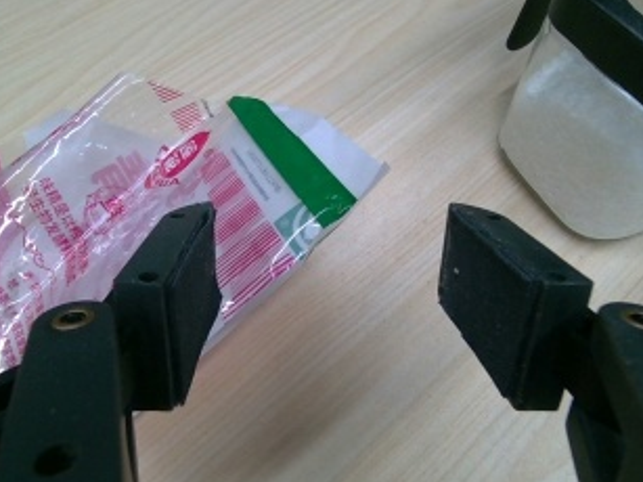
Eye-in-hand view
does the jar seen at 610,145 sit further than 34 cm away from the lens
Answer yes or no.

No.

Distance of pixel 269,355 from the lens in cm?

17.1

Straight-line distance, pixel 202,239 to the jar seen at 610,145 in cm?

14.2

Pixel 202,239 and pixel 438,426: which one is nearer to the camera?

pixel 202,239

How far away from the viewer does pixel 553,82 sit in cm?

16.8

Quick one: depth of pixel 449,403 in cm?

16.1

